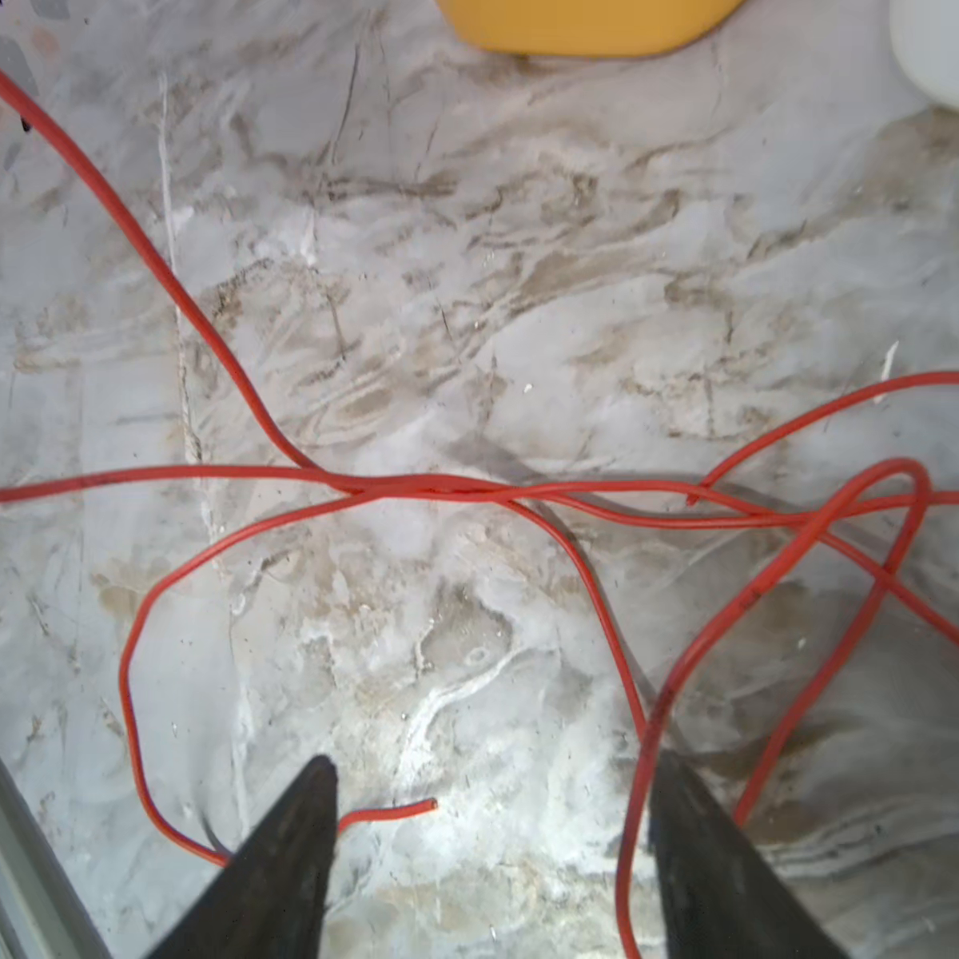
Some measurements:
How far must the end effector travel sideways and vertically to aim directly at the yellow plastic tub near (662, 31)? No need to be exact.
65 mm to the right, 134 mm up
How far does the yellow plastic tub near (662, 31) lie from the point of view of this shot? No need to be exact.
196 mm
